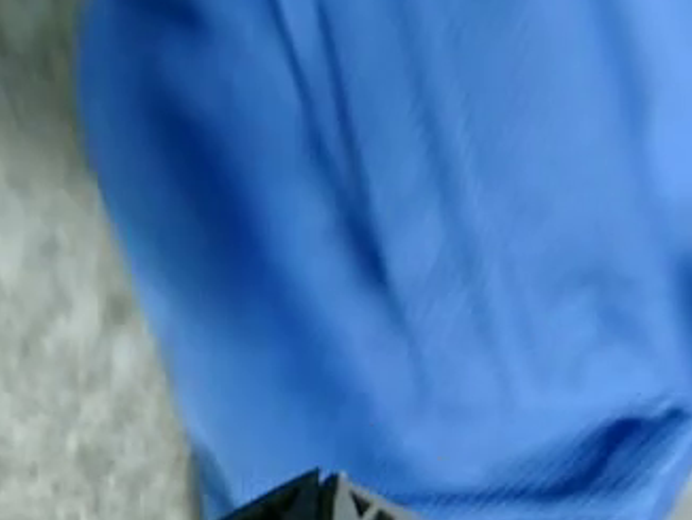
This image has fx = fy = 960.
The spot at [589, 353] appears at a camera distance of 16.7 cm.
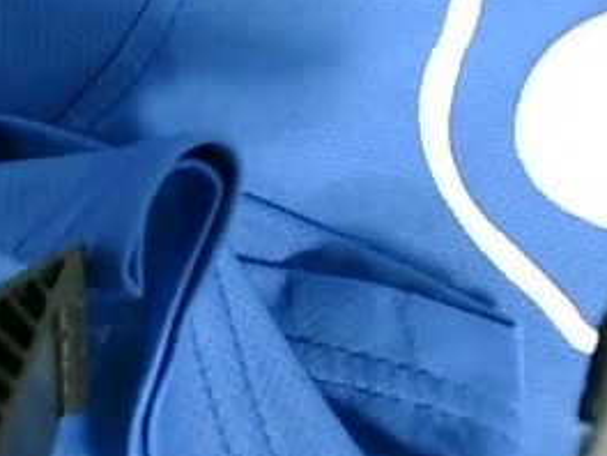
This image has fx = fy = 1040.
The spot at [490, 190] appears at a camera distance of 17.6 cm.
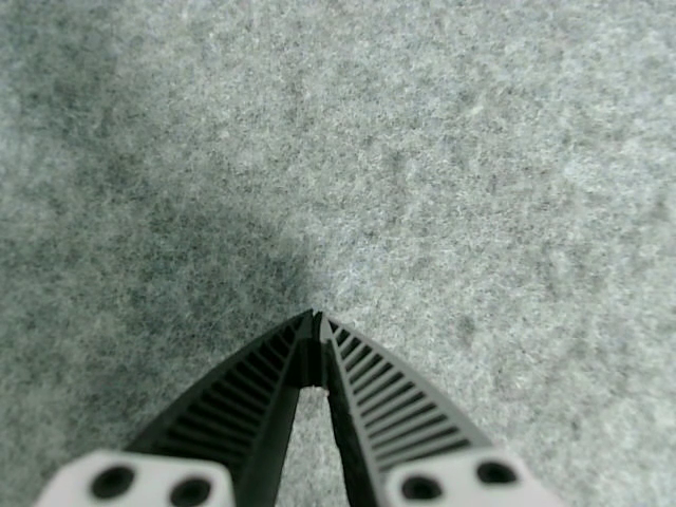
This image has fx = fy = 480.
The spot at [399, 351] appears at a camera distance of 13.9 cm.
